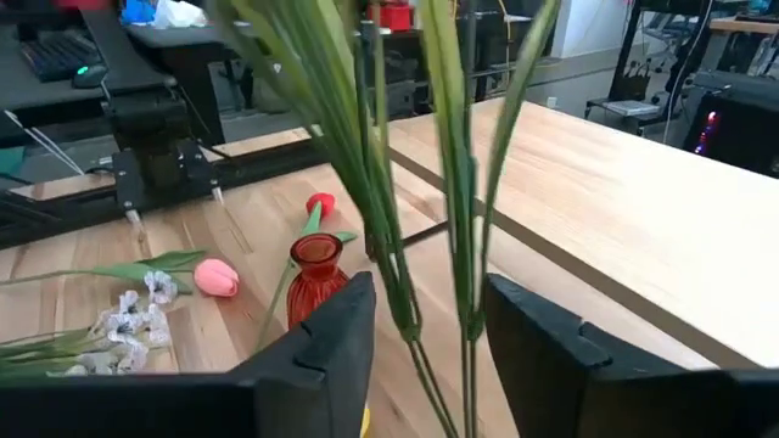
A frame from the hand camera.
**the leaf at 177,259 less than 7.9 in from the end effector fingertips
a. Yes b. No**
b.

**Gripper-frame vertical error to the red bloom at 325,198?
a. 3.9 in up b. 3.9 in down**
b.

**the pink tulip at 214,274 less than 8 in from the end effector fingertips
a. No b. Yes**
a.

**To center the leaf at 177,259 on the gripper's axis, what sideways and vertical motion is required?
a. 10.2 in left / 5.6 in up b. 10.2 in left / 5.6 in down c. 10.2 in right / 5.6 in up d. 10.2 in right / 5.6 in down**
b.

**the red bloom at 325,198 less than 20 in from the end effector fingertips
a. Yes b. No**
a.

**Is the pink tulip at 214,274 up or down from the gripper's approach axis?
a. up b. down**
b.

